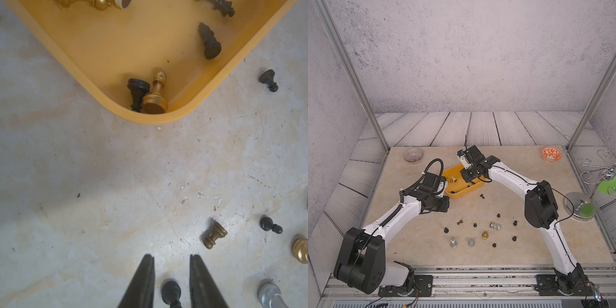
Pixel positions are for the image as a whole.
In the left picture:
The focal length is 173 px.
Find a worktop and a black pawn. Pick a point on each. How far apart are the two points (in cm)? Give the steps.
Worktop: at (21, 186), depth ~ 15.0 cm
Black pawn: at (171, 291), depth ~ 17.7 cm
Gap in the image plane ~ 16.8 cm
Depth gap = 17.7 - 15.0 = 2.7 cm
Distance = sqrt(gap in the image plane**2 + depth gap**2) = sqrt(16.8**2 + 2.7**2) = 17.0 cm
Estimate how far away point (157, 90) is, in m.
0.164
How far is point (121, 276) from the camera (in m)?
0.171
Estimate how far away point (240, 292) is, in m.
0.204
